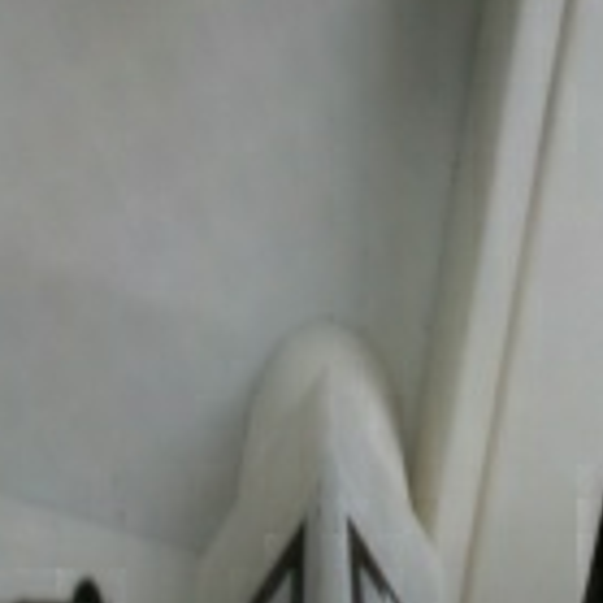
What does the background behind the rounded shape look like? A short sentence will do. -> It is a plain, pale grey surface with no clear pattern.
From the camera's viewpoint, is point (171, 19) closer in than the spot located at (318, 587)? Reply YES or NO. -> NO
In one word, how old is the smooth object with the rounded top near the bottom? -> Unknown
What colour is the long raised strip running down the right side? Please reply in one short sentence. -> The strip is off-white.
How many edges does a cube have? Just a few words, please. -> Twelve edges
